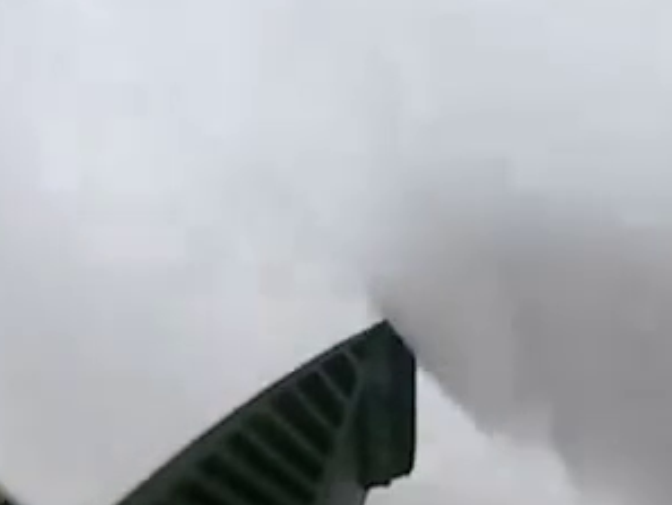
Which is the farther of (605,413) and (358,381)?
(605,413)

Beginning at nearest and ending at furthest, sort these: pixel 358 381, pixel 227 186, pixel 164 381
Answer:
pixel 358 381 < pixel 227 186 < pixel 164 381

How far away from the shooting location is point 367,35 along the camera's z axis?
0.13 m

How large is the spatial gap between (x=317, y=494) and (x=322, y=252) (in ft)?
0.17

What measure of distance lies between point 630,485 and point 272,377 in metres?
0.06

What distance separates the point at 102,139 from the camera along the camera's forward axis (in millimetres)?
146

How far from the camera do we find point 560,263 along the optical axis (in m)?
0.14

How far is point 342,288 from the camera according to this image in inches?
6.02

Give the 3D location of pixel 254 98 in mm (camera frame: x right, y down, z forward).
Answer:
(-11, -20, 136)

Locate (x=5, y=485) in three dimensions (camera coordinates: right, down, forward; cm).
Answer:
(-6.0, 4.3, 20.4)

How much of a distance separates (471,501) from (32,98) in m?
0.10

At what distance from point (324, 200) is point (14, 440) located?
8.4 cm

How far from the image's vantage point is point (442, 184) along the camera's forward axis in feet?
0.45

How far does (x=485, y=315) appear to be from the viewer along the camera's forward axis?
14.9cm

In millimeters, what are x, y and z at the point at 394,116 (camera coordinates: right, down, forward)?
(7, -18, 132)

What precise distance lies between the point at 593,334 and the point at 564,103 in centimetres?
3.9

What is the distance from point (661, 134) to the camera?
12.3 cm

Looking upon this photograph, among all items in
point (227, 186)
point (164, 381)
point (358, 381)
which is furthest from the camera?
point (164, 381)

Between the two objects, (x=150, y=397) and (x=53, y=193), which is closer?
(x=53, y=193)

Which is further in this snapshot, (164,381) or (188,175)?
(164,381)

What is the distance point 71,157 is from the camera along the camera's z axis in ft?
0.49

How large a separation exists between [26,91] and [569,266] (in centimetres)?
7.7

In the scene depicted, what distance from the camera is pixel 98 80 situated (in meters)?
0.14
